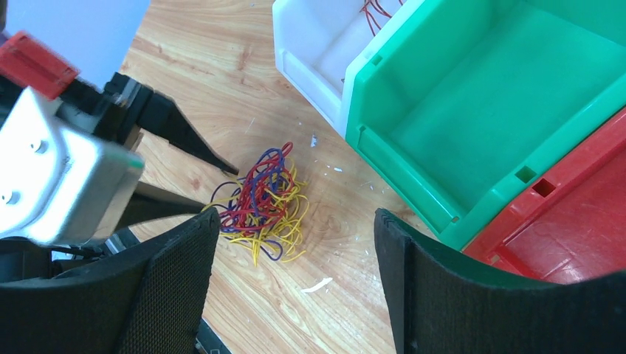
<question>does the camera sit more than 10 cm from the red bin at pixel (576, 221)</question>
<answer>Yes</answer>
<question>17 cm — is the spot at (359, 112) closer than that to the camera?</question>
<answer>No</answer>
<question>Straight-line distance, the green bin at pixel (472, 110) to the red bin at pixel (576, 221)? Roughly is fine.</question>
<answer>10 cm</answer>
<question>From the camera's point of view, is the spot at (379, 144) or the spot at (243, 279) farther away?</question>
<answer>The spot at (243, 279)</answer>
<question>Between the spot at (598, 132) and the green bin at pixel (472, 110), how much farther out is the latter? Roughly is fine.</question>
<answer>10 cm</answer>
<question>From where this photo was taken, how far away is the spot at (556, 36)? Roughly is fine.</question>
<answer>22 cm</answer>
